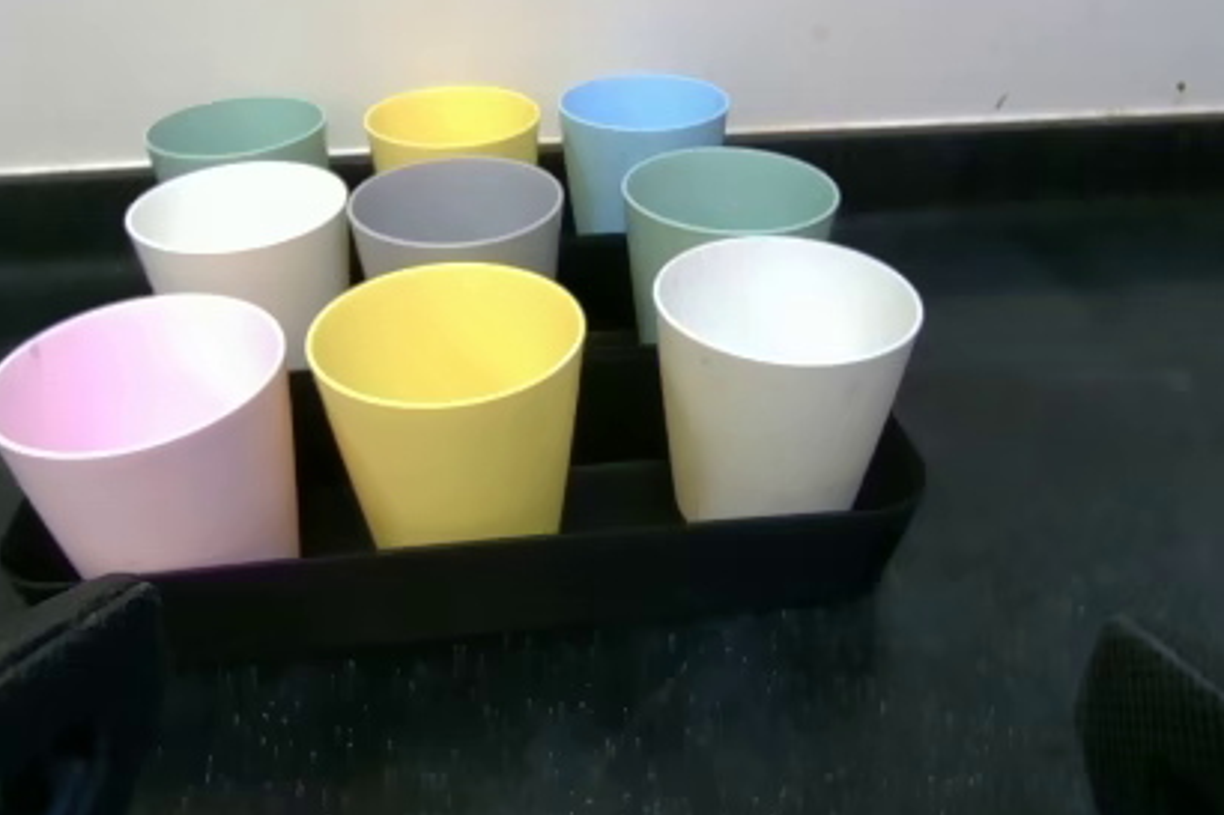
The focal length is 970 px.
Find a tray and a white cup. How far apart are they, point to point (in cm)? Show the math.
Tray: at (837, 535), depth: about 26.9 cm
White cup: at (789, 371), depth: about 24.4 cm
Gap in the image plane: about 5.0 cm
Depth gap = 26.9 - 24.4 = 2.5 cm
Distance = sqrt(gap in the image plane^2 + depth gap^2) = sqrt(5.0^2 + 2.5^2) = 5.6 cm
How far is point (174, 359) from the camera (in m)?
0.276
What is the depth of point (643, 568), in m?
0.270
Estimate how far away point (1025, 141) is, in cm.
49.9
